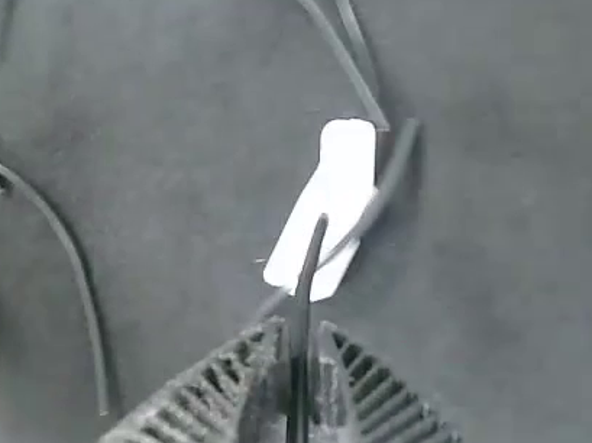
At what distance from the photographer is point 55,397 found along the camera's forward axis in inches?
11.35

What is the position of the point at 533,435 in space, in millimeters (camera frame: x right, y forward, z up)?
(93, 250, -84)

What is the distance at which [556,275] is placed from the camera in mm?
249

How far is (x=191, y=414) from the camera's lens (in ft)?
0.326

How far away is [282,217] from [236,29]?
79mm

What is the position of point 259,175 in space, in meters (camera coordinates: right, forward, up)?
(-0.015, 0.272, 0.019)

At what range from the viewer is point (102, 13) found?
0.285 m

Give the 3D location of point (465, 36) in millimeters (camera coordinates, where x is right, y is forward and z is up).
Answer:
(66, 256, 72)

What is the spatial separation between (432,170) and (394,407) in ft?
0.556

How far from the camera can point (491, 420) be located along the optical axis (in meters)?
0.253

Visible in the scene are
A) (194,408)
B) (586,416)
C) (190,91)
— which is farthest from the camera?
(190,91)

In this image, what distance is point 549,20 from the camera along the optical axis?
0.250 m

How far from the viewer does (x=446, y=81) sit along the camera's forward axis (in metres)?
0.258

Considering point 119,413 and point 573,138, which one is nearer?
point 573,138

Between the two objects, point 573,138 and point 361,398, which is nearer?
point 361,398

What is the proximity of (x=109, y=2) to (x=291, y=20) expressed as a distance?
7.8cm

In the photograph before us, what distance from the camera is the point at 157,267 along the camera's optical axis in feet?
0.920

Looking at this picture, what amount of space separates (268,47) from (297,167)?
0.050 meters

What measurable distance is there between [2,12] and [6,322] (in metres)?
0.132

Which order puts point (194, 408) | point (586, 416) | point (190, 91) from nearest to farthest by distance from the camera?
point (194, 408), point (586, 416), point (190, 91)

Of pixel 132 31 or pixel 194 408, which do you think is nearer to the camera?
pixel 194 408

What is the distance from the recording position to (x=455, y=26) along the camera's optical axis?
25.7 centimetres

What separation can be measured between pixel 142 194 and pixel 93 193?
0.071 ft
